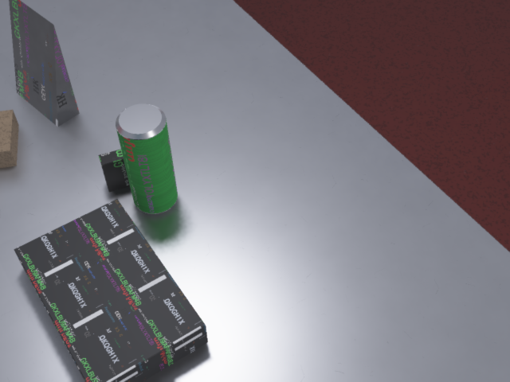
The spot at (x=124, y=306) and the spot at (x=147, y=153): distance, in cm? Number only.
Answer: 16.0
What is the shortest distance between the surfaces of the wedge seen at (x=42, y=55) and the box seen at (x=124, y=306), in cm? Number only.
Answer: 18.4
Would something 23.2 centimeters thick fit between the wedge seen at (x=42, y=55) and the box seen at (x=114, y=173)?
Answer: Nope.
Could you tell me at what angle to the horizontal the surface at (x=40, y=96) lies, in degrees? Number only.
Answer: 76
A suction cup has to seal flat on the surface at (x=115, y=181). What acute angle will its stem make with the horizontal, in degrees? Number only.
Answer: 0
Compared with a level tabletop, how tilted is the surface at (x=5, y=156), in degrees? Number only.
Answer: 90
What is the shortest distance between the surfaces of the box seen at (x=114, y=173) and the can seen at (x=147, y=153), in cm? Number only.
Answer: 0.7
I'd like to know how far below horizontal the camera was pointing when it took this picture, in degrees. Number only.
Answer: 51
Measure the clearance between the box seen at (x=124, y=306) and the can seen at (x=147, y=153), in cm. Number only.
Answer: 2.1
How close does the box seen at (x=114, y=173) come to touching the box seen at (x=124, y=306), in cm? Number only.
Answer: 4.4
